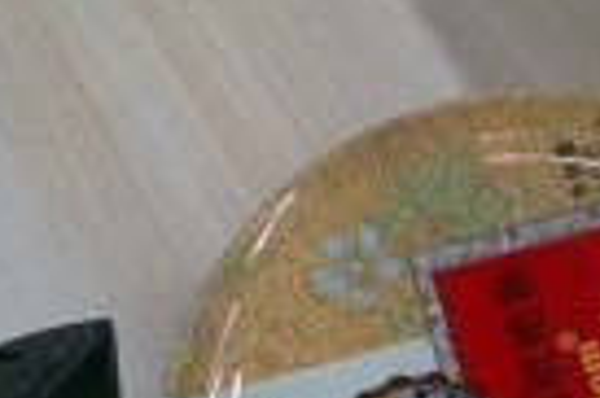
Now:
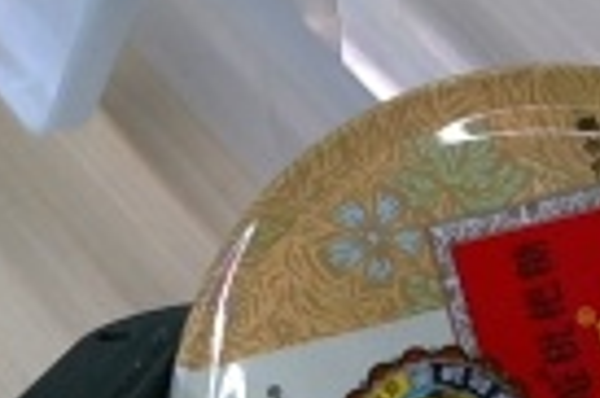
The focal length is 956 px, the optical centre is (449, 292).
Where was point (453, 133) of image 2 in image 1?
moved
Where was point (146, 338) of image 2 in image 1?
on the gripper
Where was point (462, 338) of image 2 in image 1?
moved
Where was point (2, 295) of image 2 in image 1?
hidden
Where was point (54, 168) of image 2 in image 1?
out of view
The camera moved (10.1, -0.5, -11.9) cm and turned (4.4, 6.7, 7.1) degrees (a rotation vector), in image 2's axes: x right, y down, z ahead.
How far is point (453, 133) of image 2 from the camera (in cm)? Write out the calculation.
Same point in image 1: it moved, so can't triangulate
Depth ≈ 7.9 cm
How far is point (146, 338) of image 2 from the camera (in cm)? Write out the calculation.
Same point in image 1: it moves with the camera, so can't triangulate
Depth ≈ 8.4 cm
